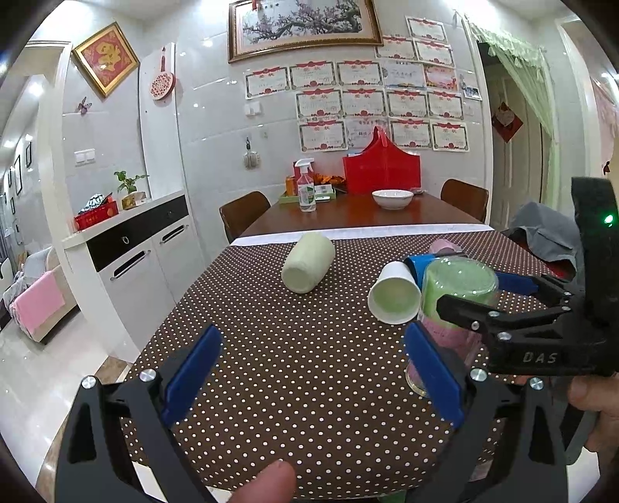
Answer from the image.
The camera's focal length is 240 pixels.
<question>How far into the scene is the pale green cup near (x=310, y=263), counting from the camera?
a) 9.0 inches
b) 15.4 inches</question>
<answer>b) 15.4 inches</answer>
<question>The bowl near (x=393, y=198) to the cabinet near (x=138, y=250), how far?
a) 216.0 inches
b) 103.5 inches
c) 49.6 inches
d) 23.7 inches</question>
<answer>c) 49.6 inches</answer>
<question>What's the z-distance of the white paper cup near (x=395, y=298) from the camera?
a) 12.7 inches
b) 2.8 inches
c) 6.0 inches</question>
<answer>a) 12.7 inches</answer>
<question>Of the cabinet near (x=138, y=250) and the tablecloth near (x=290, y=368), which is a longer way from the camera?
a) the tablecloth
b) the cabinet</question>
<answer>b) the cabinet</answer>
